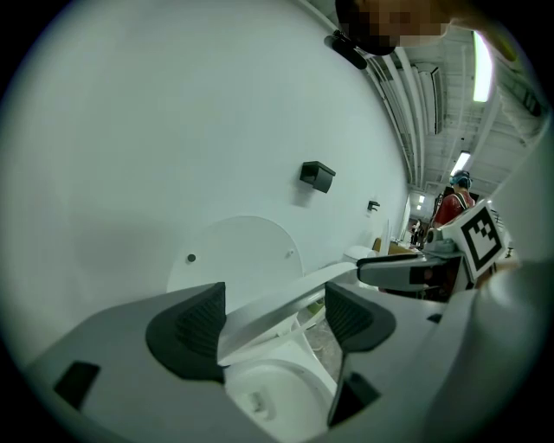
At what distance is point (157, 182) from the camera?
0.356 m

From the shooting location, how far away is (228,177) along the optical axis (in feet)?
1.608

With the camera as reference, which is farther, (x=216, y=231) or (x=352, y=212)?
(x=352, y=212)

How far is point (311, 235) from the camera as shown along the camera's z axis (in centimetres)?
86.0

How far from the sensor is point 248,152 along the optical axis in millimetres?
503

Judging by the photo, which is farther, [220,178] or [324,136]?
[324,136]

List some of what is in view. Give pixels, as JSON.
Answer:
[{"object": "seat", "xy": [286, 298]}]

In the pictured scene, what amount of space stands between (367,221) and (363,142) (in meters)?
0.925

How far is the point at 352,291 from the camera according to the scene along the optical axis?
6.5 cm

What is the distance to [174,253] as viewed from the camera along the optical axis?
1.446 ft

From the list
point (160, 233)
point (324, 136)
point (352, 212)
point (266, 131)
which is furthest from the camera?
point (352, 212)

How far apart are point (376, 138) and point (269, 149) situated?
1.450 m

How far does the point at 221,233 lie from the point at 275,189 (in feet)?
1.375

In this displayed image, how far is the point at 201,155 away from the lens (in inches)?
16.22

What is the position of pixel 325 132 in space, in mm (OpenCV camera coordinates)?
(305, -541, 690)

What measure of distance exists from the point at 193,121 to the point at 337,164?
2.832 ft

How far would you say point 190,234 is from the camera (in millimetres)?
463

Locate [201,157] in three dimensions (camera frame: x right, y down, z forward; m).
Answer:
(-0.273, -0.232, 0.413)
